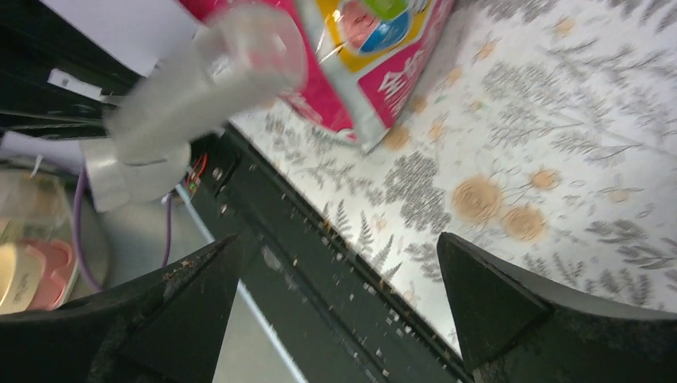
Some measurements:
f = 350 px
Query: how far away is the spot at [108, 250] from the spot at [124, 223]
I need it in centimeters. Return JSON.
Result: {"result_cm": 6}
Query: What's the distance to the spot at [108, 250] from the camera position in centimeters? Return JSON.
Result: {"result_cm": 63}
Query: Which is closer: the spot at [37, 44], the spot at [533, 321]? Return JSON.
Result: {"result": "spot at [533, 321]"}
Query: Please estimate how far the spot at [357, 168] lies from the spot at [37, 44]. I need it in centimeters. Return JSON.
Result: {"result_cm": 28}
Query: From where this photo was taken, how far away is the spot at [358, 344] in centimeters? Return JSON.
Result: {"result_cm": 33}
